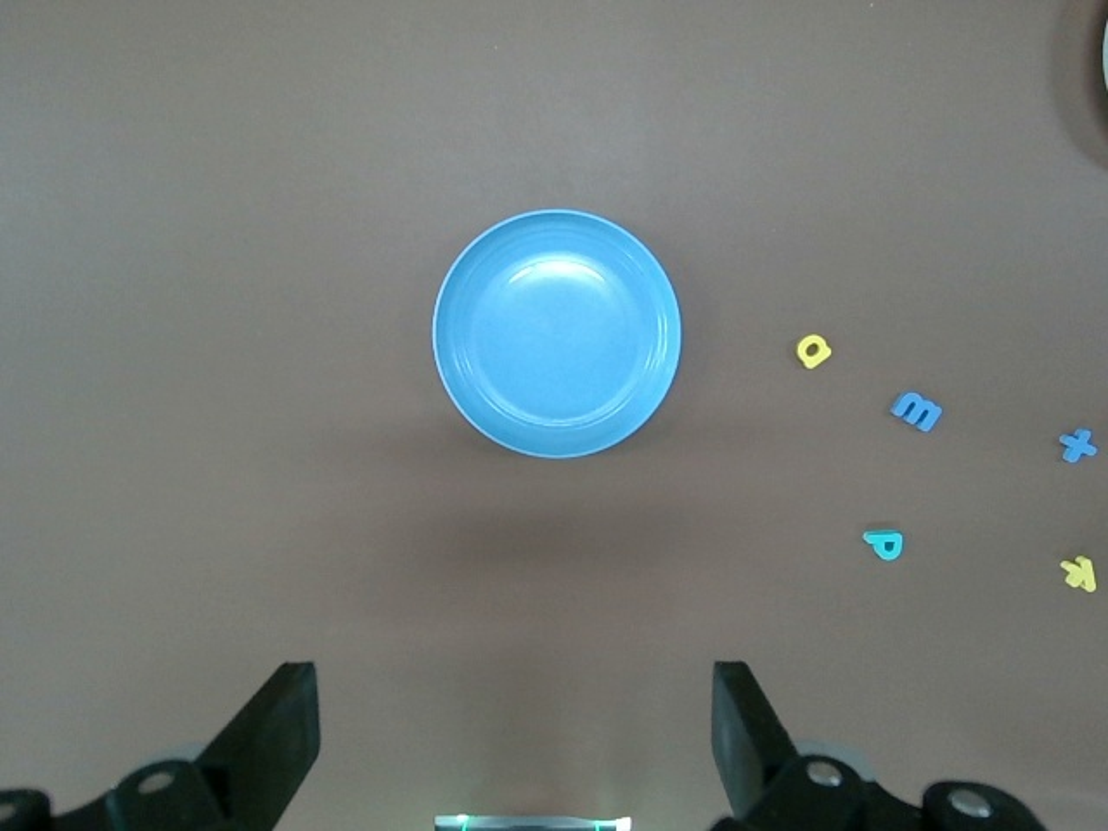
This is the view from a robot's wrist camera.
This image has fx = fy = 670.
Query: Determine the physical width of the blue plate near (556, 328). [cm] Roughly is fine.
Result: 20 centimeters.
